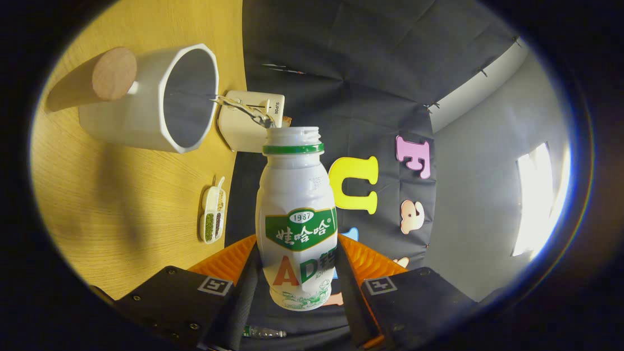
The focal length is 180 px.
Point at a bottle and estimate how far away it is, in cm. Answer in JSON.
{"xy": [297, 233], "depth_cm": 10.0}
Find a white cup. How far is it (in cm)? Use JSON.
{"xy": [159, 119], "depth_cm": 9.0}
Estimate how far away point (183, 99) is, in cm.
16.1
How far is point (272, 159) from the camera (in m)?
0.106
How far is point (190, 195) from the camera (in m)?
0.349
